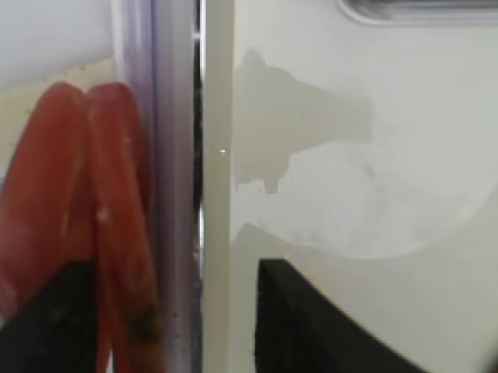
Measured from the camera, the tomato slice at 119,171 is 4.5 inches away.
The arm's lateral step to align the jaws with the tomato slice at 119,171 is 0.4 inches to the left.
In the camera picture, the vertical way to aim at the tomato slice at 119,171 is up.
